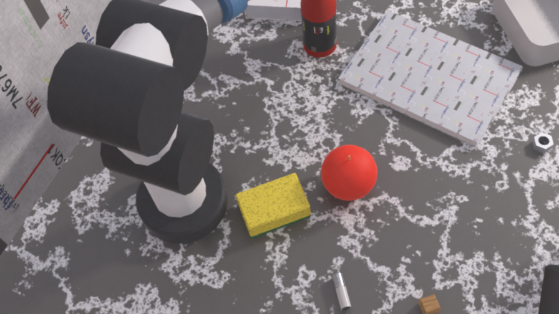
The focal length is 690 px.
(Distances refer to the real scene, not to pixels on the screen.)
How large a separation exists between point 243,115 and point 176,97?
355 mm

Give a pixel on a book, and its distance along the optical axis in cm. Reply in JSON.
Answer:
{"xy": [431, 77], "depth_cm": 112.8}

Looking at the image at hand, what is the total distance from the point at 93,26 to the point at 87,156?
31.3 centimetres

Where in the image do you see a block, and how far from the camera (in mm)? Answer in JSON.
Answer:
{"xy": [429, 304], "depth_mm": 936}

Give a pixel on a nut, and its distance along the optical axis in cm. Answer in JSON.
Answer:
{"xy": [544, 139], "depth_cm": 106.4}

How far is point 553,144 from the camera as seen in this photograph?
1.050 meters

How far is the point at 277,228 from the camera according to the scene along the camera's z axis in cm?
102.7

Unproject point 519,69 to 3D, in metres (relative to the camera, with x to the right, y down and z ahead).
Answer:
(0.388, -0.142, 1.123)

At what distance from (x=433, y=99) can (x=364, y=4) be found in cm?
24.2

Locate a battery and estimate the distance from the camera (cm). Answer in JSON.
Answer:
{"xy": [341, 291], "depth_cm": 95.9}

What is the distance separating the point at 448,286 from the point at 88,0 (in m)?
0.805

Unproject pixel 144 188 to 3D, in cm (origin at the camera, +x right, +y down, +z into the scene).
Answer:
(-20.3, 4.7, 104.2)

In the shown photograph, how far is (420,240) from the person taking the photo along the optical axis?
3.291ft

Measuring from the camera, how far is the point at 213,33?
1230 millimetres

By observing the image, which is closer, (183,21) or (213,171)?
(183,21)

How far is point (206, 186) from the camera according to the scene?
103.5 centimetres

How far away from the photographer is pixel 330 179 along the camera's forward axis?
99.7 cm

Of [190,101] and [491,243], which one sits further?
[190,101]

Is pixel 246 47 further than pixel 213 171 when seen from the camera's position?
Yes

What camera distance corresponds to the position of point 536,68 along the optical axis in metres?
1.139

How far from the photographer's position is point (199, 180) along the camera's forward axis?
3.065 ft
